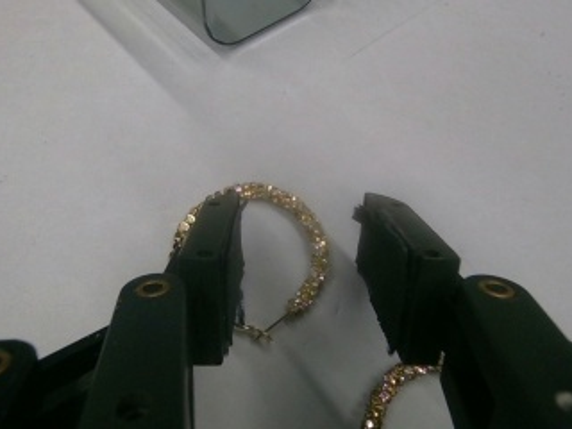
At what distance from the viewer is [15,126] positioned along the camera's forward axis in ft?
0.41

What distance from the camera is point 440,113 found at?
0.14m

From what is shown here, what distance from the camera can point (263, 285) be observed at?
0.358 feet

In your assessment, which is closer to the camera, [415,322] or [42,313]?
[415,322]

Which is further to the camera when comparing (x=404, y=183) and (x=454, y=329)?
(x=404, y=183)

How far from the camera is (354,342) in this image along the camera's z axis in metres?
0.10

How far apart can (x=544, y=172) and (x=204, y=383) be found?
0.13 meters

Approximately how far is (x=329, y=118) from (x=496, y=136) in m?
0.06

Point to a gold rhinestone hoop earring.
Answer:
(313,242)

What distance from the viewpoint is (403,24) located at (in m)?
0.17

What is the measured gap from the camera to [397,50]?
15.9cm

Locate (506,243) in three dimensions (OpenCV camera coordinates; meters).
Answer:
(0.068, 0.009, 0.123)

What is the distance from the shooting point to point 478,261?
11.9cm

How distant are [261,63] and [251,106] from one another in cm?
2.2

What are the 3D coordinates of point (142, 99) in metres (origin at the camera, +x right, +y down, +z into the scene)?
(-0.051, -0.041, 0.136)

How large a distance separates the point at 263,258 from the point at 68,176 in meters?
0.07

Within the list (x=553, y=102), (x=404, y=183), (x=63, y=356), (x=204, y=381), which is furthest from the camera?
(x=553, y=102)

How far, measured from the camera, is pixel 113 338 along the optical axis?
57 mm
